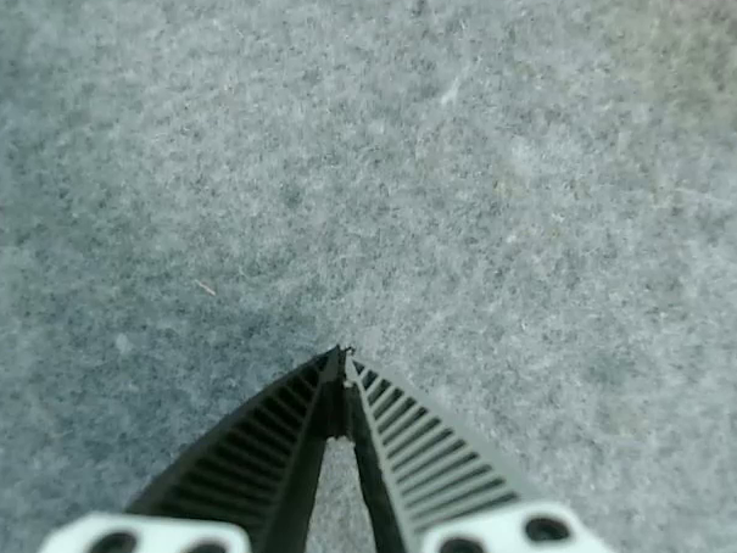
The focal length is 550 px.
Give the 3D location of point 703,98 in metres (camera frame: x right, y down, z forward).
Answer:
(0.089, -0.047, 0.146)

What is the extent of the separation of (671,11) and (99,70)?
15.6cm

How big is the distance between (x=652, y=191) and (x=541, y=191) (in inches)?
1.13

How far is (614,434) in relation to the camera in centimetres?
13.7

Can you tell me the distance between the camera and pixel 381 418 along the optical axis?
104mm

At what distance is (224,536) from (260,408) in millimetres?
35

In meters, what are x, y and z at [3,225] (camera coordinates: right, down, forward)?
(-0.097, -0.013, 0.147)

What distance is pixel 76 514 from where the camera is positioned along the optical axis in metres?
0.138

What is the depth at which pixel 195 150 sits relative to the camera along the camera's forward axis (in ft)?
0.485

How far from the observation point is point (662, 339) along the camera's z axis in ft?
0.456

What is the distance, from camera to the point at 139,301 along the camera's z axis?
0.472 feet

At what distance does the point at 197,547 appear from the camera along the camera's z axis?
0.072 meters

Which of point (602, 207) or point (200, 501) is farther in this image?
point (602, 207)

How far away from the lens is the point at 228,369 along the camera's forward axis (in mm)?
141

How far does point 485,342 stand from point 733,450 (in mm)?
66

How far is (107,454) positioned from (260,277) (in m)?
0.059

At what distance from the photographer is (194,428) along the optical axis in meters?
0.140

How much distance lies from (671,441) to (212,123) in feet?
0.471

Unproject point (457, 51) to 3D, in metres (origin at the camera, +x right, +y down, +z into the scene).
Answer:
(0.024, -0.061, 0.149)
